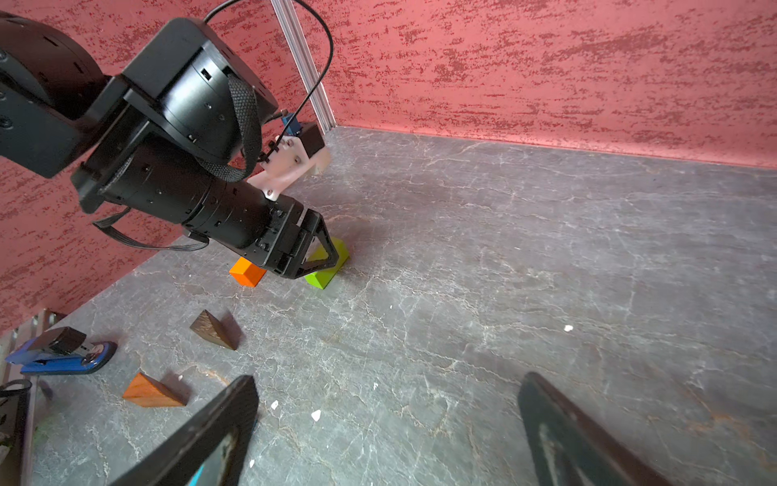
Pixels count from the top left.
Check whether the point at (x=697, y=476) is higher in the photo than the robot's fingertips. No
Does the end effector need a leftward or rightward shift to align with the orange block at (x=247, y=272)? Left
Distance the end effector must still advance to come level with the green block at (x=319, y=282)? 22.5 centimeters
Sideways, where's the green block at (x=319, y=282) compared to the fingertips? Left: 8.5 centimeters
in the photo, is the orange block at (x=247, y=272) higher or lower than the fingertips Higher
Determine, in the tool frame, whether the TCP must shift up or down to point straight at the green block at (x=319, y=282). Down
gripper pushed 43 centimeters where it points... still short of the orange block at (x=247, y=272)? No
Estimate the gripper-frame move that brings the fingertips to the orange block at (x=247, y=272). Left: 19.6 centimeters; down: 12.4 centimeters; forward: 26.0 centimeters
